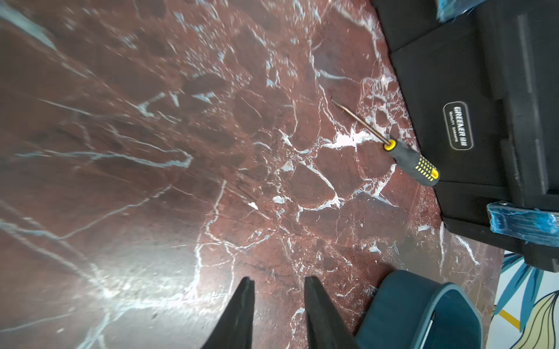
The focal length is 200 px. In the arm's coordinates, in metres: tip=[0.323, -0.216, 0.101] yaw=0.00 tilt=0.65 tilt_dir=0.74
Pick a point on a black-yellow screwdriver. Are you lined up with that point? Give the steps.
Black-yellow screwdriver: at (412, 163)
Spot straight below the gripper: (230, 231)
Error right in the image ~ 0.225 m
Error up in the image ~ 0.055 m
Image right, in the arm's axes = (cos(yaw), sin(yaw)) = (cos(0.00), sin(0.00)) = (1.000, 0.000)
Image up, in the arm's axes = (-sin(yaw), cos(yaw)) = (0.000, 1.000)
Move = error right * image right + error up * image up = 0.225 * (1.000, 0.000) + 0.055 * (0.000, 1.000) = (0.225, 0.055) m
Goal = tip + move = (0.323, -0.216) + (0.225, 0.055) = (0.548, -0.161) m
Length of the move = sqrt(0.225**2 + 0.055**2) = 0.232 m
Lined up (within 0.02 m)? 0.232 >= 0.02, so no
